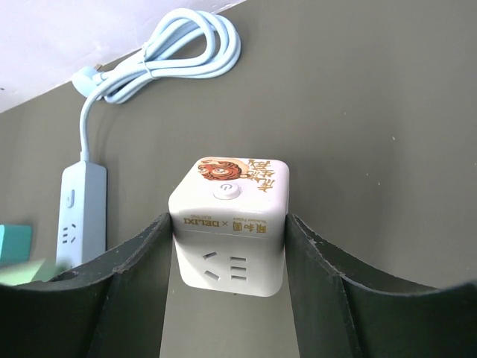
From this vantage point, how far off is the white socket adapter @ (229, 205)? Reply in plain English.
12.7 cm or so.
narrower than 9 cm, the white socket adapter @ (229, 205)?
Yes
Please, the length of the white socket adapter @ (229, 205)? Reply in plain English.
About 7.2 cm.
